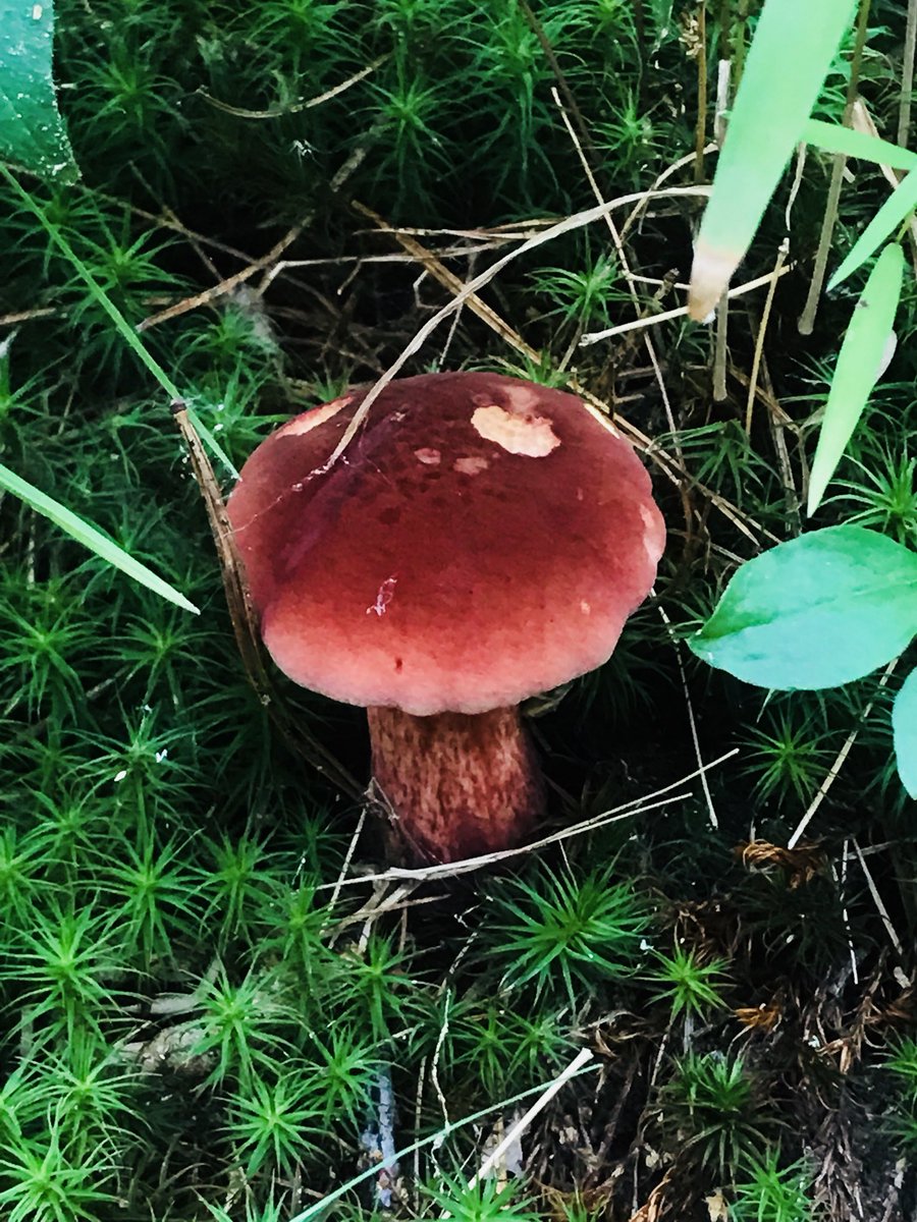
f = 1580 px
1. How wide must the gripper open to fit around the mushroom stem seen at (x=456, y=780)?
A: 3.1 cm
B: 8.8 cm
C: 5.2 cm
A
2. Distance, the thin dry stem seen at (x=762, y=334) to the dry grass stem seen at (x=552, y=838)?
A: 5.5 cm
B: 37.5 cm
C: 10.5 cm
D: 19.8 cm
C
3. Can you tell whether the mushroom seen at (x=447, y=581) is broader than 5.1 cm?
A: Yes
B: No
A
4. I want to know how far the broad green leaf seen at (x=857, y=368) is from the mushroom seen at (x=447, y=581).
A: 13.7 cm
B: 7.1 cm
C: 26.3 cm
B
5. Can you estimate how long the dry grass stem seen at (x=552, y=838) is?
A: 17.5 cm
B: 8.1 cm
B
